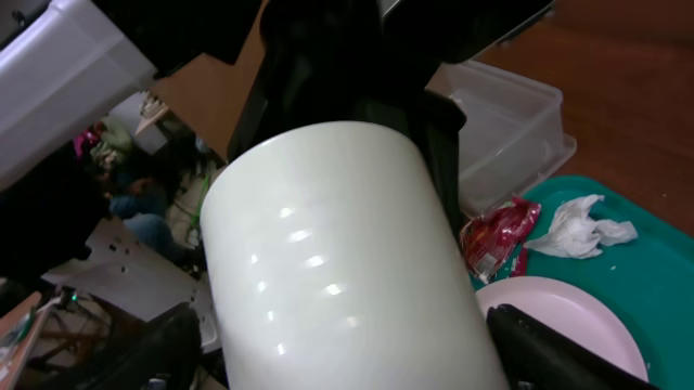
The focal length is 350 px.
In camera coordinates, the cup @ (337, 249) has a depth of 71 mm.
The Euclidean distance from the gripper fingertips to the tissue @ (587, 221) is 414 mm.
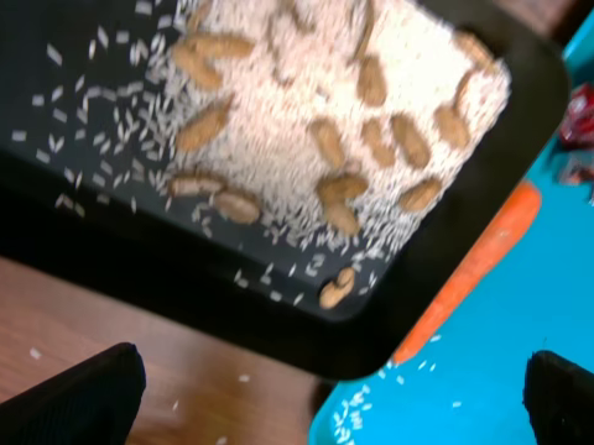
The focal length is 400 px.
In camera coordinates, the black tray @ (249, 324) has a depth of 222 mm.
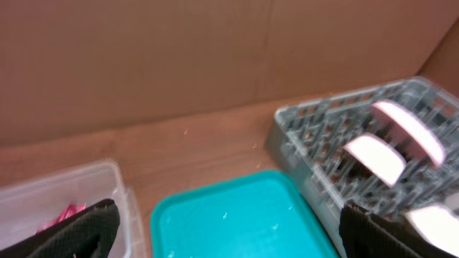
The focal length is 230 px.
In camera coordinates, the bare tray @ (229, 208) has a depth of 474 mm.
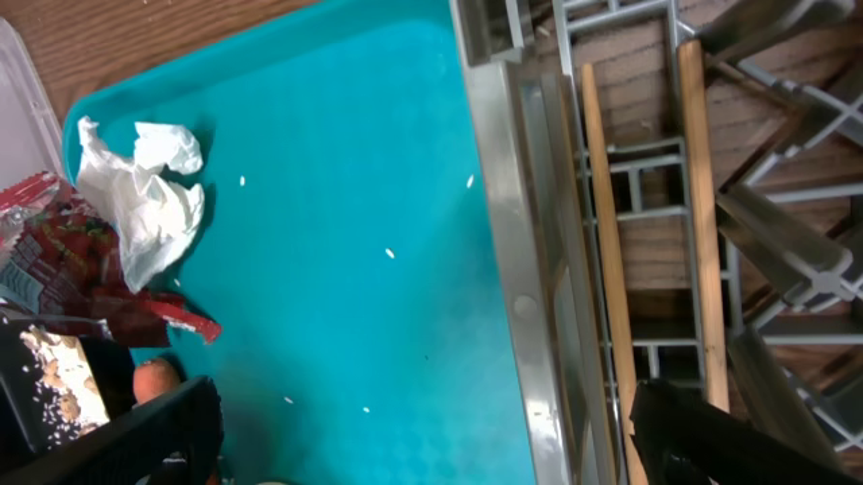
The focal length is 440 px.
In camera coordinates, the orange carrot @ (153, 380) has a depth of 299 mm.
